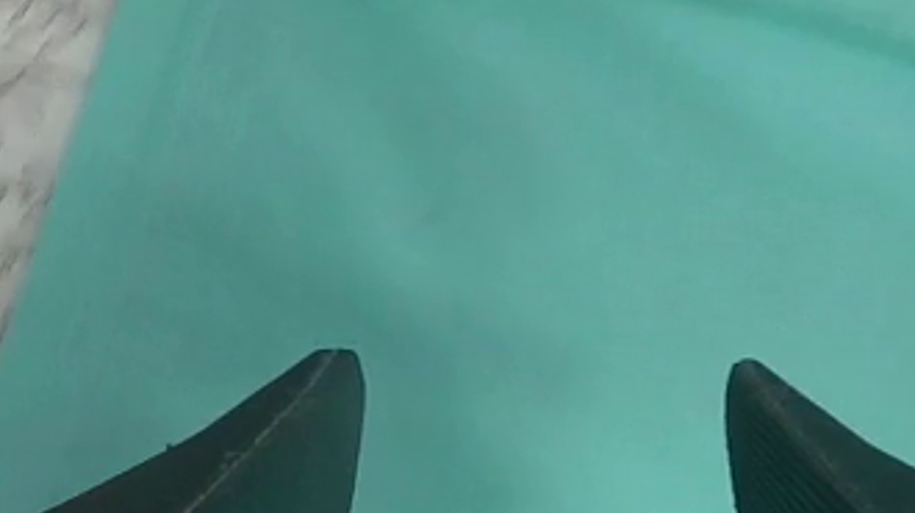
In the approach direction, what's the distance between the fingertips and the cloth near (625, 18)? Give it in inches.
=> 3.7
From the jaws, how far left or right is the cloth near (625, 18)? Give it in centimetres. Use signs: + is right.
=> +1.7
